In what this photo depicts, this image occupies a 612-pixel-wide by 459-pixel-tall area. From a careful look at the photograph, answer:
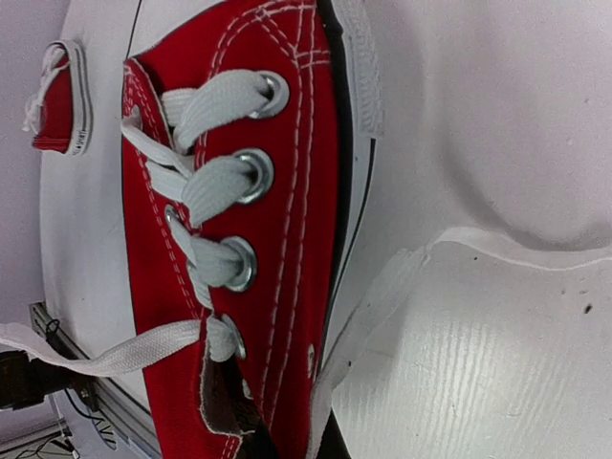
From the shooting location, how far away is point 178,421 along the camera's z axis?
90mm

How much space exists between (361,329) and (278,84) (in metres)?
0.148

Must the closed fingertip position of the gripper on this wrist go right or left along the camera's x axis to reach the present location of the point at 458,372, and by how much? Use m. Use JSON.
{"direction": "right", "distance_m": 0.081}

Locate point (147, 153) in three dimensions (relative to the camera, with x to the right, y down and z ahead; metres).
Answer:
(-0.040, -0.021, 0.080)

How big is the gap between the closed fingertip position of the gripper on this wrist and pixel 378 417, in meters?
0.110

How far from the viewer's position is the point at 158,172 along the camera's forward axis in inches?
3.13

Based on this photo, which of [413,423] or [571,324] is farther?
[413,423]

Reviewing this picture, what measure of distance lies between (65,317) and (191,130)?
0.562 meters

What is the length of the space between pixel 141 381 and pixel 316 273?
351 mm

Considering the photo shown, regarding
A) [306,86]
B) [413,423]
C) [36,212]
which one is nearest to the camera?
[306,86]

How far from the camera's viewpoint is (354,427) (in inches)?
7.16

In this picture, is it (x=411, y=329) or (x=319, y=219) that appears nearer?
(x=319, y=219)

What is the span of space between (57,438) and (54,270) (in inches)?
17.79

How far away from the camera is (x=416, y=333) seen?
6.30 inches

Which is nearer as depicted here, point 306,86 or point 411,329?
point 306,86

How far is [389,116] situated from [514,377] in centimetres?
15.1

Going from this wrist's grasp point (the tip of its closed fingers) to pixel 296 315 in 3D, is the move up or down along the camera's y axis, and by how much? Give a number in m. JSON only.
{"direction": "up", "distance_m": 0.035}

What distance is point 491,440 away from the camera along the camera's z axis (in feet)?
0.450

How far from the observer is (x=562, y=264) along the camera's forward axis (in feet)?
0.391

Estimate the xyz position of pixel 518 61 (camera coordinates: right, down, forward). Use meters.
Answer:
(0.107, -0.082, 0.121)

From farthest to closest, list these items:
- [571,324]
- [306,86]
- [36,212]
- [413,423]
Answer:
[36,212], [413,423], [571,324], [306,86]

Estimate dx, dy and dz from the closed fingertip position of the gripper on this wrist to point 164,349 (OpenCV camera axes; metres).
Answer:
(-0.041, -0.017, -0.008)

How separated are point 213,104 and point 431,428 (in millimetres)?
192

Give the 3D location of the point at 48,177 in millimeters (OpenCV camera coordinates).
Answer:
(-442, -94, 460)

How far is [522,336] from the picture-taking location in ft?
0.428

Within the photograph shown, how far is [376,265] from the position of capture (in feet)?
0.558

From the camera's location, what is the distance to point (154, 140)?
80 millimetres
